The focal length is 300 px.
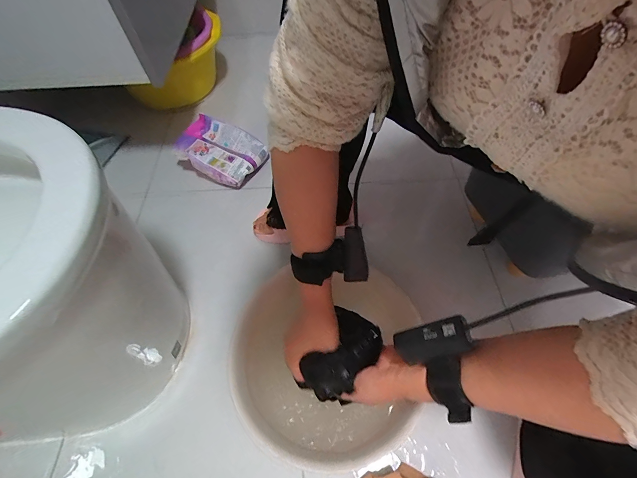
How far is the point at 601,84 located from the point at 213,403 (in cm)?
63.6

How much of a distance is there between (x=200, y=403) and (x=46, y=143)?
0.46 meters

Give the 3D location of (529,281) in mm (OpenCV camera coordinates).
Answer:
(430, 86, 618)

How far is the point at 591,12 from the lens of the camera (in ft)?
0.44

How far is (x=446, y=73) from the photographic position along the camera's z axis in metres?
0.21

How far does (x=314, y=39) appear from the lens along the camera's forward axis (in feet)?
0.80

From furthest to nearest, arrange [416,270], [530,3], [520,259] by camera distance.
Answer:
[416,270] > [520,259] > [530,3]

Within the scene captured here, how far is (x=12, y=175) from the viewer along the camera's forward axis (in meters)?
0.39

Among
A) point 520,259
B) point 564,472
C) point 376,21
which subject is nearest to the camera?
point 376,21

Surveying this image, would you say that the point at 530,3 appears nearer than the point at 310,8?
Yes

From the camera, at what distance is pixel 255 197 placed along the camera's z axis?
789mm

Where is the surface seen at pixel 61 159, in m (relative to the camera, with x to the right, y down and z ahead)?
(-0.308, -0.096, 0.364)

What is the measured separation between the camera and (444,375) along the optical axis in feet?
0.99

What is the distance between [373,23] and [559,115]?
140 millimetres

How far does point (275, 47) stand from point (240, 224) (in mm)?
508

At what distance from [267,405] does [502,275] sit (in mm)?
542

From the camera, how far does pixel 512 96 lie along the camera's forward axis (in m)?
0.19

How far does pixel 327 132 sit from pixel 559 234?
470mm

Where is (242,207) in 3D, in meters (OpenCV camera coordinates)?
(-0.195, -0.081, 0.778)

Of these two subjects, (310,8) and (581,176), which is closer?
(581,176)

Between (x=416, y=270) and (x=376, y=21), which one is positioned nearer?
(x=376, y=21)

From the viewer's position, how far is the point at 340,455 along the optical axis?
410mm

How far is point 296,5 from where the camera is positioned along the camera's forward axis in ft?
0.81
